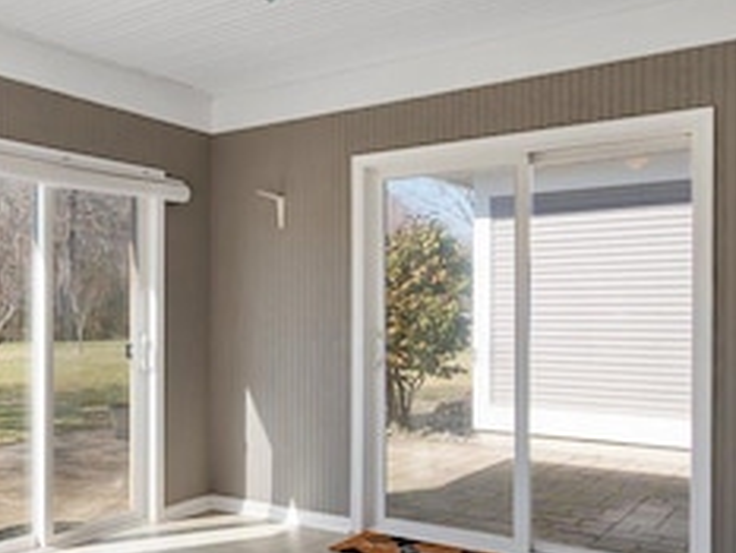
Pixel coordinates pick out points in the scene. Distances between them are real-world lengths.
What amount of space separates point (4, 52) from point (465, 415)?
3157 mm

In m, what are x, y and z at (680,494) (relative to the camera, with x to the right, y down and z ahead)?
(1.50, 1.14, 4.99)

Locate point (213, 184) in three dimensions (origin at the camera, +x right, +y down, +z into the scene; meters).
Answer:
(-1.05, -0.61, 5.61)

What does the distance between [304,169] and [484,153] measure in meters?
1.06

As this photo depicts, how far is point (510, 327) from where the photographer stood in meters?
4.93

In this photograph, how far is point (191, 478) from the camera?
17.5 feet

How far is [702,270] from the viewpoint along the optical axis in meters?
4.47

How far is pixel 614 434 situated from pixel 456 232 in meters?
1.35

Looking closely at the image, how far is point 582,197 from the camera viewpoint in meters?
5.08

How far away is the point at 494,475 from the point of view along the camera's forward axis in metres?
4.95

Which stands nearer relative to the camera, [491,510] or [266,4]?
[266,4]

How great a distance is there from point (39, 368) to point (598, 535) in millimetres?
3070

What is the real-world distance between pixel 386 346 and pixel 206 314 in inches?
46.9

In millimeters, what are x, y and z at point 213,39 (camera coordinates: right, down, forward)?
(-834, -1247, 4474)

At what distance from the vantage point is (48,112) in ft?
14.1

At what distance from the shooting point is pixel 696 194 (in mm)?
4516

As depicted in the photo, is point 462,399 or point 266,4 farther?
point 462,399

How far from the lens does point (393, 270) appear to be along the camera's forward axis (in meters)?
5.24

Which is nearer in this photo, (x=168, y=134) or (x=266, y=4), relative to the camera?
(x=266, y=4)

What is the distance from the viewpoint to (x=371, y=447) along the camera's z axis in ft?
17.0

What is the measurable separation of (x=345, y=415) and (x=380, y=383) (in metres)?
0.27
